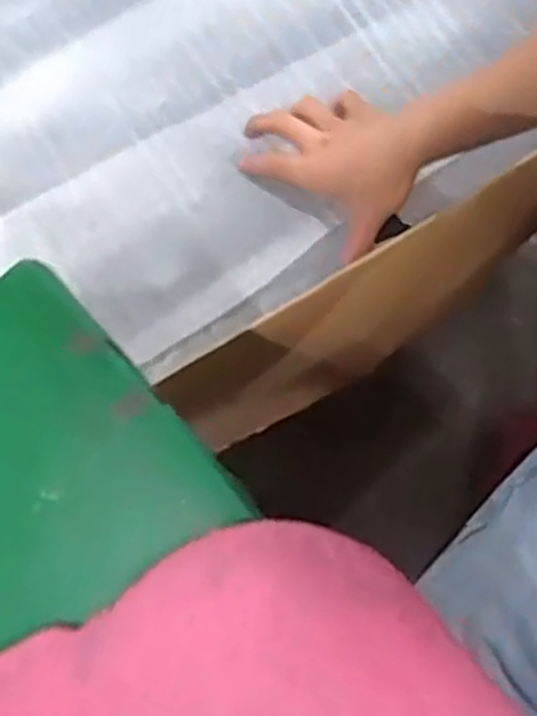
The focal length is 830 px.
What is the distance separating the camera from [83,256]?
0.640 metres

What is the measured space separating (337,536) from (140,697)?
0.249 feet

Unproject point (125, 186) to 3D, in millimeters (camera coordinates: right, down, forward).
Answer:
(-110, -135, 650)

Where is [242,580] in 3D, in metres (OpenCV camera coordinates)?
(-0.007, 0.070, 0.275)

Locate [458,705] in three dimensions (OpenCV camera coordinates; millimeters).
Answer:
(59, 106, 263)

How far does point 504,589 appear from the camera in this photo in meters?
0.449

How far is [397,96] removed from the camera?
2.085ft

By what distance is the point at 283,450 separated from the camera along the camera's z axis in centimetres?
101.9

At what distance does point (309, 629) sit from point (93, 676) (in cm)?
6.8

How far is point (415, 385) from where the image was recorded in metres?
1.026

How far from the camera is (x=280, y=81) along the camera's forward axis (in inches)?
25.80

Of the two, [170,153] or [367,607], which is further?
[170,153]

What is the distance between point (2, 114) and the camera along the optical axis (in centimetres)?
67.8

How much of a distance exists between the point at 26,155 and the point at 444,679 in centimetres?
53.4

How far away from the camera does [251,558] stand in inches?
10.88

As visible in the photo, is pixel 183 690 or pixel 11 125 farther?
pixel 11 125

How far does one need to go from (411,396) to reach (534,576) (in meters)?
0.587

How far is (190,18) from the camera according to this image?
67.3cm

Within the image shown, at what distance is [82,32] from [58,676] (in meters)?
0.554

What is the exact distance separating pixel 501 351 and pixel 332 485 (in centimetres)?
26.5

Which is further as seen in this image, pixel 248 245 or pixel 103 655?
pixel 248 245
